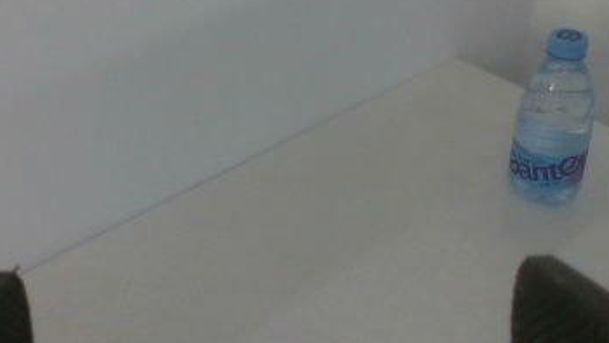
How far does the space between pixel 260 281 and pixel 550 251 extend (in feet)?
0.832

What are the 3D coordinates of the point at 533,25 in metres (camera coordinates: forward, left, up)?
(1.057, -0.300, 0.194)

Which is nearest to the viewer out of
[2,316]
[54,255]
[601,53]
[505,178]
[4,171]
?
[2,316]

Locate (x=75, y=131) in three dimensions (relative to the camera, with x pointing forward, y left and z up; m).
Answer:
(0.657, 0.194, 0.034)

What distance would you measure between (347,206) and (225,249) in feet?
0.427

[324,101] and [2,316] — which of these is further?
[324,101]

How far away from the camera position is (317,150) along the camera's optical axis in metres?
0.857

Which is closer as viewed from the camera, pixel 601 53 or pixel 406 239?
pixel 406 239

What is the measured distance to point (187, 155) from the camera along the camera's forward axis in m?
0.768

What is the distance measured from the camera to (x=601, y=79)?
101.2 cm

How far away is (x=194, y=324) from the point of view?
671 millimetres

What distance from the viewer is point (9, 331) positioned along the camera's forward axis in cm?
10.7

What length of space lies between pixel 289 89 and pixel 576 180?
0.946 ft

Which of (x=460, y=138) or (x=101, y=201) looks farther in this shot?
(x=460, y=138)

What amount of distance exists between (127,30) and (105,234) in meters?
0.217

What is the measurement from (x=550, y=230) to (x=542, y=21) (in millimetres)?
406

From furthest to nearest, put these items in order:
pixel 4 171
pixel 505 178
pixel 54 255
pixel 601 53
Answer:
pixel 601 53, pixel 505 178, pixel 54 255, pixel 4 171

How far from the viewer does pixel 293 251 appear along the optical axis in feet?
2.415

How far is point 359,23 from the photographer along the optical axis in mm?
838

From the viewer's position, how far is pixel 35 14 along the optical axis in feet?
1.878

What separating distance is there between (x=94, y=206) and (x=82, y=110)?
4.26 inches

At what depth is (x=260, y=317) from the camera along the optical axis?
0.675 metres

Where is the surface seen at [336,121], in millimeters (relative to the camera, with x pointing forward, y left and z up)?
(899, -37, 58)
